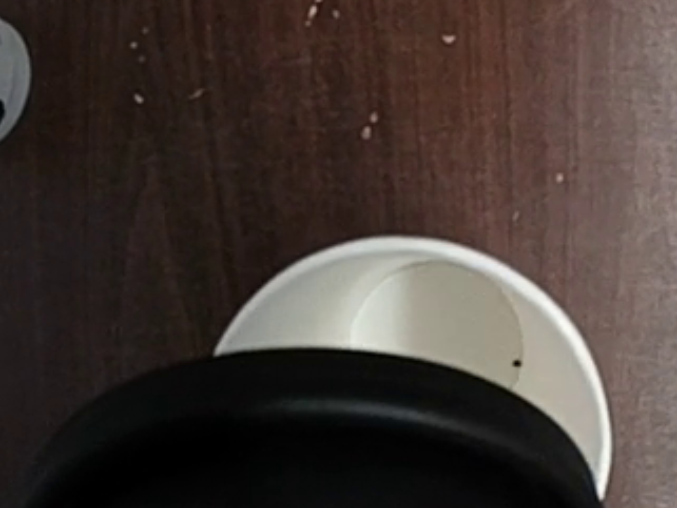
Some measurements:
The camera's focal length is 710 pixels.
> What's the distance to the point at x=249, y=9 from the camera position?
approx. 25.3cm
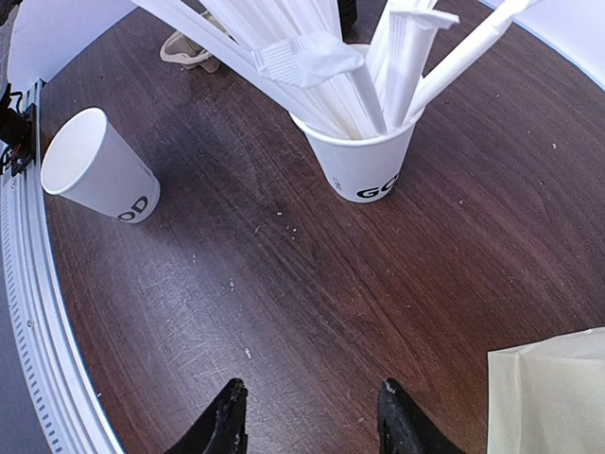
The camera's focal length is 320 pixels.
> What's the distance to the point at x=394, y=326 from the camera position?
approx. 23.5cm
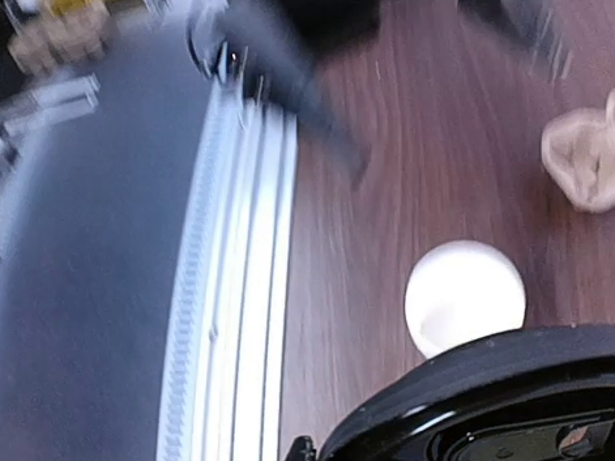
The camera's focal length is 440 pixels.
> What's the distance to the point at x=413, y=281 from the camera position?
approx. 31.7cm
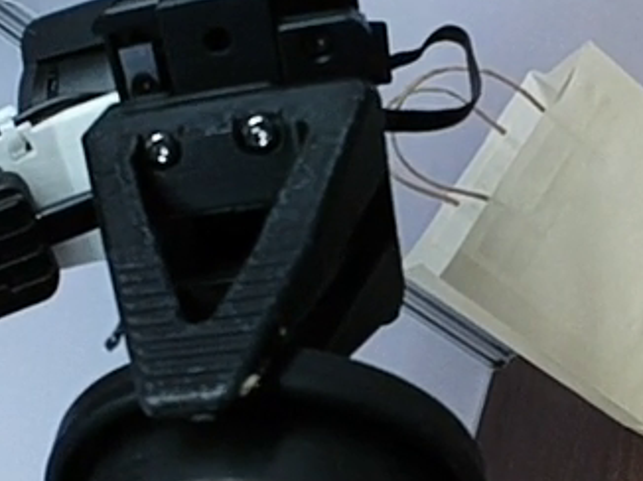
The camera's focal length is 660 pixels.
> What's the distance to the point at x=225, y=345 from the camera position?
approx. 9.7cm
